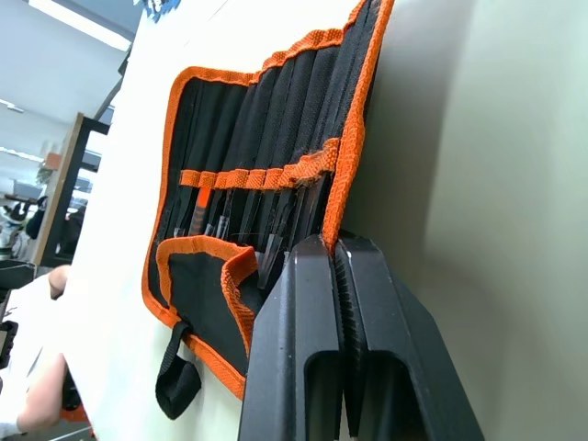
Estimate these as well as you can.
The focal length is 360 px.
> From where this photo was taken, how far away is the surface at (x=494, y=186)?
[a] 23 centimeters
[b] 15 centimeters
[c] 9 centimeters
[d] 6 centimeters
[c]
> Checking: how far is the surface at (x=289, y=112) from my camera right now?
[a] 7 centimeters
[b] 14 centimeters
[b]
> Could you tell me how far apart the surface at (x=566, y=257) and the surface at (x=440, y=83) really are?
[a] 6 centimeters
[b] 13 centimeters
[a]
> Let me know the depth of the surface at (x=440, y=83).
[a] 51 centimeters
[b] 24 centimeters
[c] 11 centimeters
[c]
> Compute the depth of the surface at (x=566, y=257) in camera coordinates.
[a] 13 centimeters
[b] 8 centimeters
[b]
> Relative to the camera, is the surface at (x=284, y=287) farther off than the surface at (x=357, y=95)?
[a] Yes
[b] No
[b]
> What's the depth to the surface at (x=490, y=45)?
[a] 11 centimeters
[b] 5 centimeters
[a]
